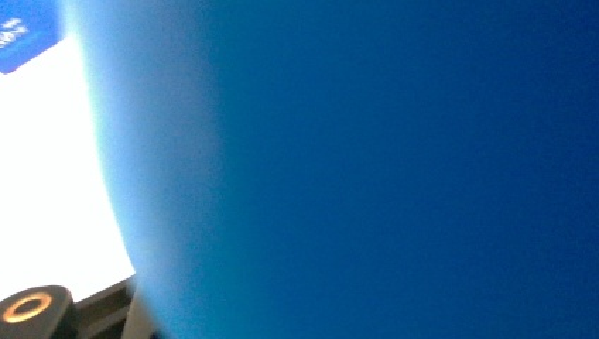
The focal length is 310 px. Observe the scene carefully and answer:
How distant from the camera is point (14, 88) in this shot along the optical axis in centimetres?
31.7

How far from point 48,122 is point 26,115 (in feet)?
0.10

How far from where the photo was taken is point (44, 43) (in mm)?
331

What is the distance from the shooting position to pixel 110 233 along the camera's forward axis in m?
0.24

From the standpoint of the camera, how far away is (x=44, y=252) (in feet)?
0.77

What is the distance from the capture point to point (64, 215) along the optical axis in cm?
24.7

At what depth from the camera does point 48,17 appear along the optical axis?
1.057ft

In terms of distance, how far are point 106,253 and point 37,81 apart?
0.22 metres

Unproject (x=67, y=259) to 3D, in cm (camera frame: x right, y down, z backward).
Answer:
(-17.5, 6.8, -23.0)

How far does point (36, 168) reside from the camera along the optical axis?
270 mm

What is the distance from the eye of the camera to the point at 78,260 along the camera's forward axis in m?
0.23

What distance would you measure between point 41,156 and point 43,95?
77 mm

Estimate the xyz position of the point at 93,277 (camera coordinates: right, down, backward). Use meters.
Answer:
(-0.149, 0.079, -0.222)

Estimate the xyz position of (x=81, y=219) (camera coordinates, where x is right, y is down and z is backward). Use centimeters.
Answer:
(-17.4, 4.1, -24.4)

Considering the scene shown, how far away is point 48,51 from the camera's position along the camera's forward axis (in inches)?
13.33
